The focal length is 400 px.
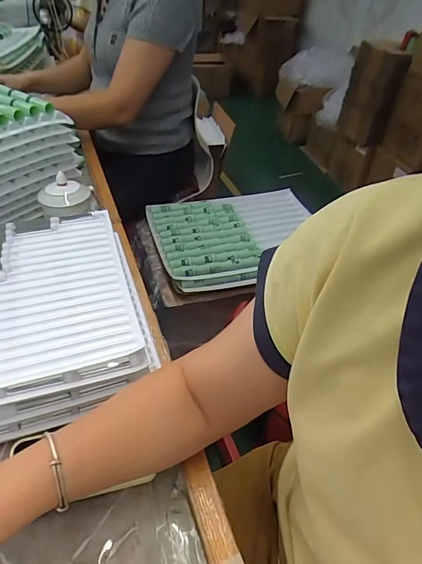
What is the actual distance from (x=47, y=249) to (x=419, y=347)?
526mm

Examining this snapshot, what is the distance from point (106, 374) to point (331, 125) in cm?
243.0

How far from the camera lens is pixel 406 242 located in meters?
0.215

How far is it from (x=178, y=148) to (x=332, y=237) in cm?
106.4

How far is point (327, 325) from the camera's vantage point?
0.788 ft

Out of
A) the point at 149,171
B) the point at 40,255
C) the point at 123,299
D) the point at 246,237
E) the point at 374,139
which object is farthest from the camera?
the point at 374,139

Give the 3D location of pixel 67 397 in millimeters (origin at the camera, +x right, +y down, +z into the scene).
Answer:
(-158, 126, 436)

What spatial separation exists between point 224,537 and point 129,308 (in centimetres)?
26.7

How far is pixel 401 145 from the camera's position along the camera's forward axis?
1875mm

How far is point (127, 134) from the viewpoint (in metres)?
1.113

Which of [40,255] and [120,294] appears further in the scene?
[40,255]

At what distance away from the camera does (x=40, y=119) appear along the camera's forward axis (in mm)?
673

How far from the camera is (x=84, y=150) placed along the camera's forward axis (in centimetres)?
98.6

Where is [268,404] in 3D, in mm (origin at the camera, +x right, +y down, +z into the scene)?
(53, 113, 366)

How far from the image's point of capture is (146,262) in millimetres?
1063

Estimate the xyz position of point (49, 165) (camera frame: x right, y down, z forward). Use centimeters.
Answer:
(-29.1, -21.0, 71.7)

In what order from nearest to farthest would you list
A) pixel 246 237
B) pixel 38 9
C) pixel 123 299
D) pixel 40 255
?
pixel 123 299 → pixel 40 255 → pixel 246 237 → pixel 38 9

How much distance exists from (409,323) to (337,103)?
252.4 centimetres

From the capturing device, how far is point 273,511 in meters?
0.453

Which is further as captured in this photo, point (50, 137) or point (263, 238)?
point (263, 238)

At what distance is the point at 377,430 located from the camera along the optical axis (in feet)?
0.734

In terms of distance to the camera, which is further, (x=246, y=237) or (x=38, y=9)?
(x=38, y=9)

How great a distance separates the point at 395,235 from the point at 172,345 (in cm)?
87.8
